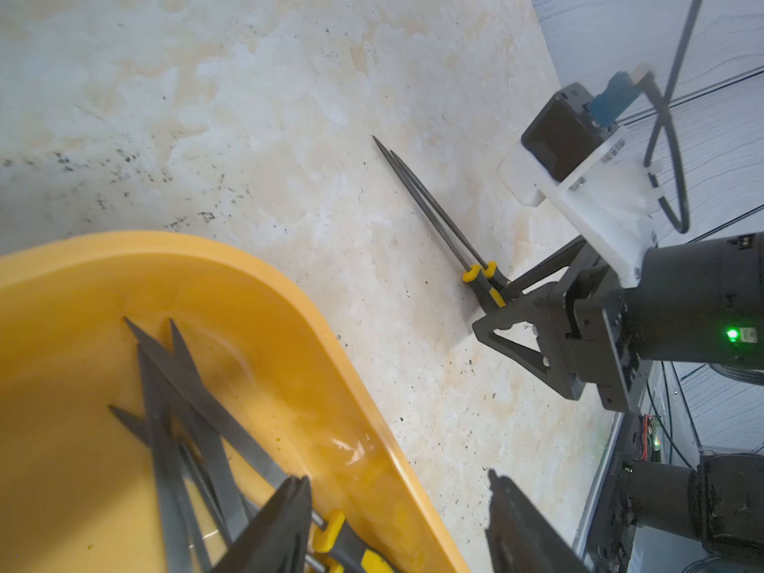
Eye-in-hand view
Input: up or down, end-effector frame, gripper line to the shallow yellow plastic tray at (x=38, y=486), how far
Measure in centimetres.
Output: down by 0.7 centimetres
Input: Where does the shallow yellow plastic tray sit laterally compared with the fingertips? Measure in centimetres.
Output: left by 11.0 centimetres
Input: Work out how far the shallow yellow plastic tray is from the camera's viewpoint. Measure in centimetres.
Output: about 10.1 centimetres
